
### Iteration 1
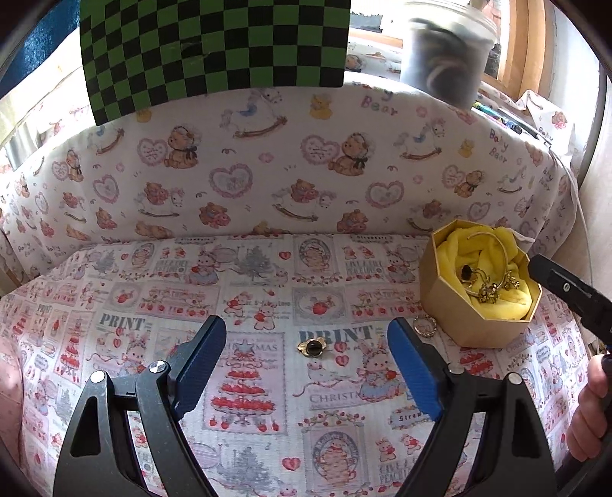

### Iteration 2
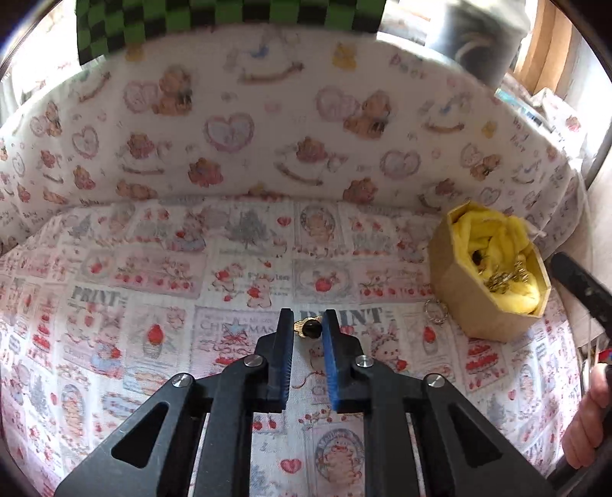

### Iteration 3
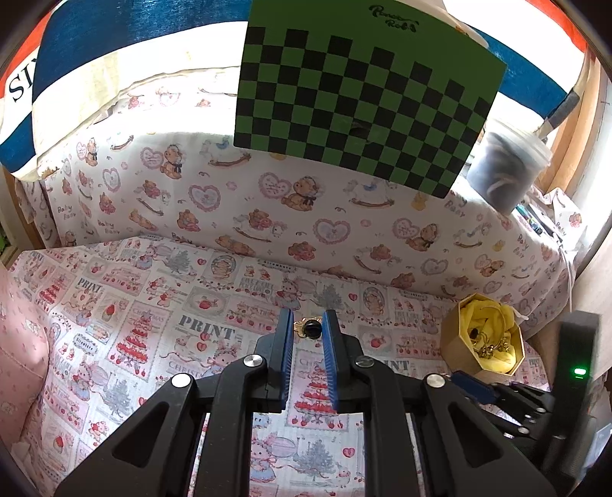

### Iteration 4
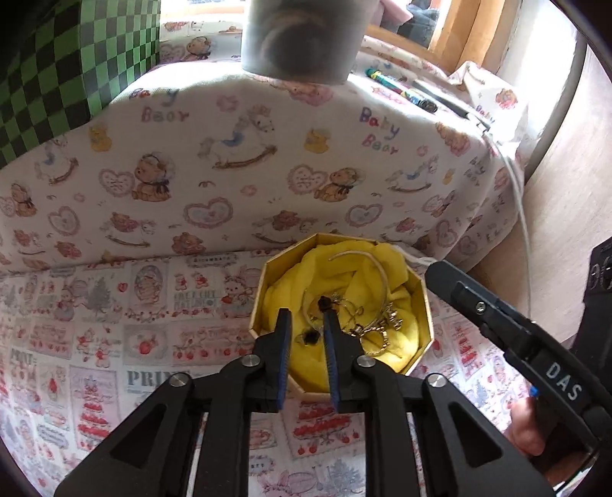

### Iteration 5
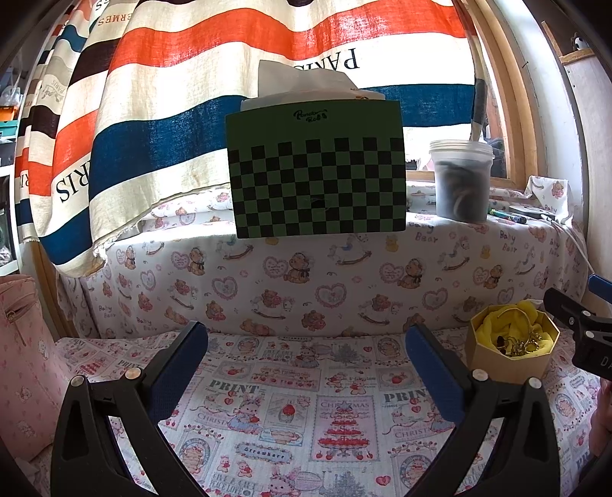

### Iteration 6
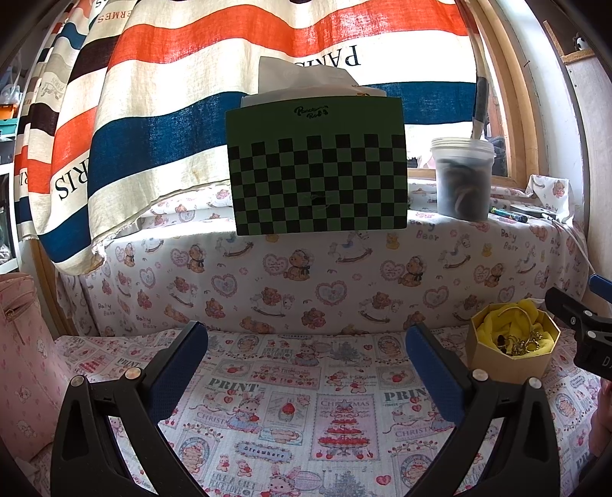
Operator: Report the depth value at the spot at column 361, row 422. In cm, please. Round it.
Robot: 16 cm
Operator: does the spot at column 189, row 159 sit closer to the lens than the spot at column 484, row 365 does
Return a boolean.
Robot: false
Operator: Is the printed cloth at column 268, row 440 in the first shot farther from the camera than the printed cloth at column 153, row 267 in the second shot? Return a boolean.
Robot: false
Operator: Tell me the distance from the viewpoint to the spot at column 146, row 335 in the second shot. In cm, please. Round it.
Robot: 11 cm
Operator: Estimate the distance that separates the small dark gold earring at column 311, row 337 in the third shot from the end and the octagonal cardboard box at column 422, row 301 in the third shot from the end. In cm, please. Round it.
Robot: 8 cm
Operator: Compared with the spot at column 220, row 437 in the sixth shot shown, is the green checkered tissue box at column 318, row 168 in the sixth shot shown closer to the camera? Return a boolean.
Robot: false
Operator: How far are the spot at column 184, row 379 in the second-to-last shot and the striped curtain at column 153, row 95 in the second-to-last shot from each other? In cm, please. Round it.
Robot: 30 cm
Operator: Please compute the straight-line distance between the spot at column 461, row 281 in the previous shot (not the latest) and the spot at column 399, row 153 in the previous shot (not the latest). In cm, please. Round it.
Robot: 18 cm
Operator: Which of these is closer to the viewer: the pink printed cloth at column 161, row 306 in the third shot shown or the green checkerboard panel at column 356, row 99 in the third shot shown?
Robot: the green checkerboard panel
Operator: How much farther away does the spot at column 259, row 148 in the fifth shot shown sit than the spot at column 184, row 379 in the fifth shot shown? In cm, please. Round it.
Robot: 13 cm
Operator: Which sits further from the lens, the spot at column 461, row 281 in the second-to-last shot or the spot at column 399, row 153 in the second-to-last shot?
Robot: the spot at column 461, row 281 in the second-to-last shot
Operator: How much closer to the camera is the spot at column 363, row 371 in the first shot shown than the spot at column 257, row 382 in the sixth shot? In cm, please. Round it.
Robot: 7 cm
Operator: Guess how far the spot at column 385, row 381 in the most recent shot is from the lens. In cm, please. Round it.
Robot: 20 cm
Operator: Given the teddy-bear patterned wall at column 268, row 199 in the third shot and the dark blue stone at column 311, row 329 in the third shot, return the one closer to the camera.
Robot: the dark blue stone
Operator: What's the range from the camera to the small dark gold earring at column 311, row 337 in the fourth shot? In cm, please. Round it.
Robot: 15 cm
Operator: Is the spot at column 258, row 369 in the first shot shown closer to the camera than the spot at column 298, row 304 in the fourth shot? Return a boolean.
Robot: true
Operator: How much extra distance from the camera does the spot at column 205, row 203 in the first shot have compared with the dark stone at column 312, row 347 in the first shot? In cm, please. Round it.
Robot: 4 cm
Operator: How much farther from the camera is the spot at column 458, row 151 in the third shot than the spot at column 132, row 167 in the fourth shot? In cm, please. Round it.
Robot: 3 cm
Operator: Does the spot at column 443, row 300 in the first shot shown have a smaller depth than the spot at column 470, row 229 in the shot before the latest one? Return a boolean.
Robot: true
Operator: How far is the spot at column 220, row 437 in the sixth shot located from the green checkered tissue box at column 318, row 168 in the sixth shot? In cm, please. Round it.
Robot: 25 cm
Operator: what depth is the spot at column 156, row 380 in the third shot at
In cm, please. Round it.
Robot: 15 cm
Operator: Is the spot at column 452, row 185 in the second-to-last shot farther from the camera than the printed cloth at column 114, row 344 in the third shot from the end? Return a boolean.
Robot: true
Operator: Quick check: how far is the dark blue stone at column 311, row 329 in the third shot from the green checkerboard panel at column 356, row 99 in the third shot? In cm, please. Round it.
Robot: 14 cm
